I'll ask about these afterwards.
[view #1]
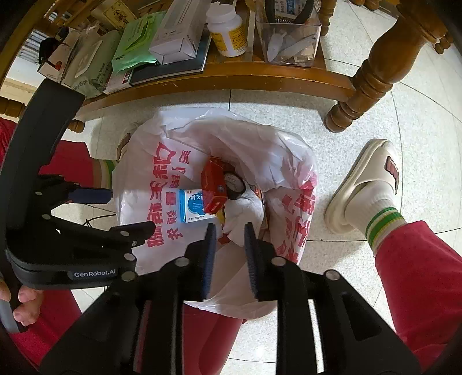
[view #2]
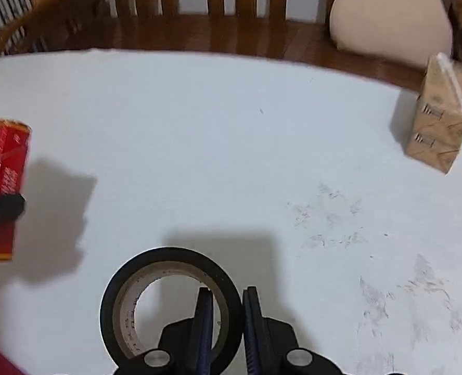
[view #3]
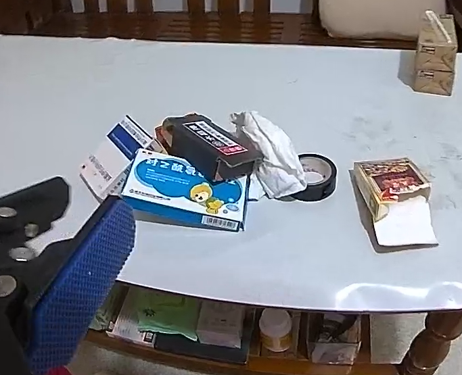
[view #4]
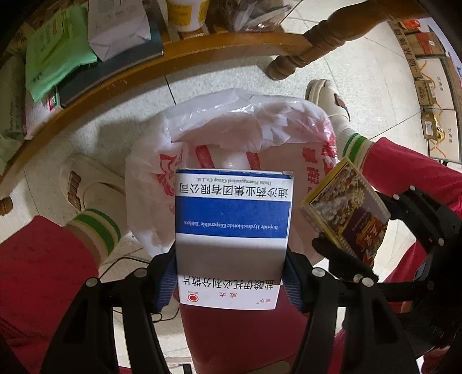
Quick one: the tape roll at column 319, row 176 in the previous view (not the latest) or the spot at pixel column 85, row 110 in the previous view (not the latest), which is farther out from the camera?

the spot at pixel column 85, row 110 in the previous view (not the latest)

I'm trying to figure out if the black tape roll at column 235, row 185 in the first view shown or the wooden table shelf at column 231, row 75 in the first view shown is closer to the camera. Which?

the wooden table shelf

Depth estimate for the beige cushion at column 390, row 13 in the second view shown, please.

0.800 m

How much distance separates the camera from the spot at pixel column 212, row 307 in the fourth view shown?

0.091 m

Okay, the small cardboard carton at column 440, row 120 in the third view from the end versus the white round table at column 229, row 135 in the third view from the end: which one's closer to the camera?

the small cardboard carton

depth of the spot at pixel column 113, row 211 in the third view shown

0.112 m

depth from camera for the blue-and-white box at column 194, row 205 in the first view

0.319 m

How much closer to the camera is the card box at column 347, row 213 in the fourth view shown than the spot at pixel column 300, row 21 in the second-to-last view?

1.211 m

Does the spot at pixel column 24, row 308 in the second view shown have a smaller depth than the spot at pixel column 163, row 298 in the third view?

yes

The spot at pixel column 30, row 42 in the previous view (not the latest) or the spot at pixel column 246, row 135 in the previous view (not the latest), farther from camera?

the spot at pixel column 30, row 42 in the previous view (not the latest)

